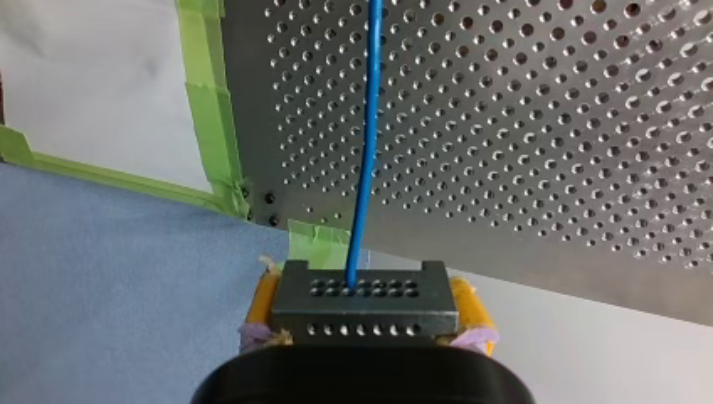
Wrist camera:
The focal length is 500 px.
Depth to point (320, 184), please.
Point (320, 184) sits about 0.483 metres away.

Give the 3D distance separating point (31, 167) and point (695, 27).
About 0.689 metres apart.

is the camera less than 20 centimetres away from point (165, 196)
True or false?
False

